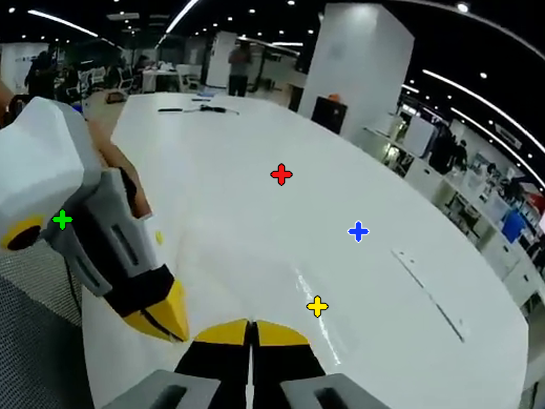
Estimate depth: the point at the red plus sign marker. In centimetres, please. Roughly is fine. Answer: 60 cm.
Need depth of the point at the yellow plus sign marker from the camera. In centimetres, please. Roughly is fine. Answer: 29 cm.
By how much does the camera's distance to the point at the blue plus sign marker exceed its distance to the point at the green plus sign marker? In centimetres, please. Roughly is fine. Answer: 39 cm.
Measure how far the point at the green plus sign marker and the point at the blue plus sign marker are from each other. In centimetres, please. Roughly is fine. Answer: 51 cm.
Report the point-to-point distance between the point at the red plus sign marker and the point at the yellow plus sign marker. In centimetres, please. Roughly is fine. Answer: 39 cm.
